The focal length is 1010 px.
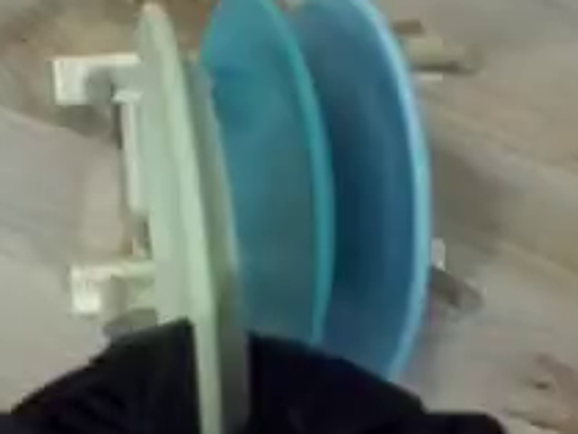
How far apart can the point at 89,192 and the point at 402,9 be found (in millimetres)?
121

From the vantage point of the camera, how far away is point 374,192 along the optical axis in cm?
24.5

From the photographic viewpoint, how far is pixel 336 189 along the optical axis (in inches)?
10.05

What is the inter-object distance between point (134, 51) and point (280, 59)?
0.098 m

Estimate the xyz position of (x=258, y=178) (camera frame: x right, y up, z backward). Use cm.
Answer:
(-0.8, 1.0, -25.5)

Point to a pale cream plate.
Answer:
[200, 269]

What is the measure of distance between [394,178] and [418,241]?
16mm

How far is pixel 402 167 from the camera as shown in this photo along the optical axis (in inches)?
9.33

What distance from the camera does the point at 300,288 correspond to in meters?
0.239

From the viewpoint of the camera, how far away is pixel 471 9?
352mm

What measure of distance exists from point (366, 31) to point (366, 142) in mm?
27

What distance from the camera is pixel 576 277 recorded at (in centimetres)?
37.6

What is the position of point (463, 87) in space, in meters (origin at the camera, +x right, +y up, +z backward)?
(0.059, 0.044, -0.356)

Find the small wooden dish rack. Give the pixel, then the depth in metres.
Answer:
(100,81), 0.315 metres

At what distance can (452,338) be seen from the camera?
370 millimetres

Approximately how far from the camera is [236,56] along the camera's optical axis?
0.274 meters
